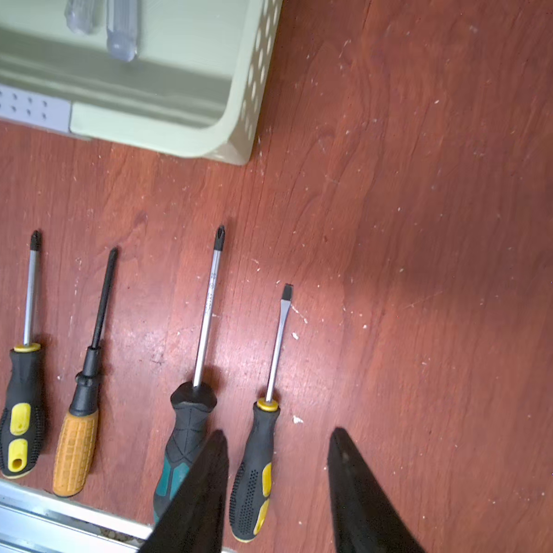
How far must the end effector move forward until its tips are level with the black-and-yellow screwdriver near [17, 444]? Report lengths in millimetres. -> 74 mm along the approach axis.
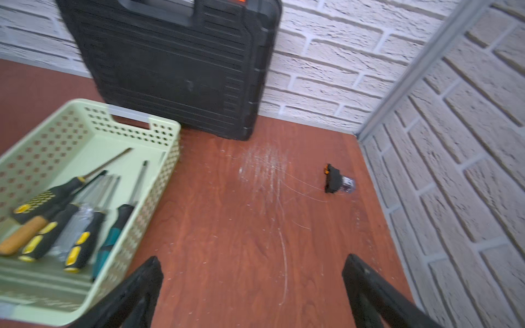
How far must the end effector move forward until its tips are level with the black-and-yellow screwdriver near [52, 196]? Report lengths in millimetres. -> 184 mm along the approach axis.
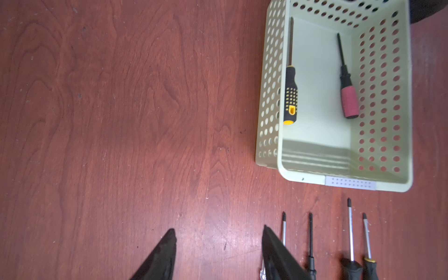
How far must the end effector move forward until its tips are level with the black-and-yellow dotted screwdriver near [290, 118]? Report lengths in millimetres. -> 178 mm along the approach axis.
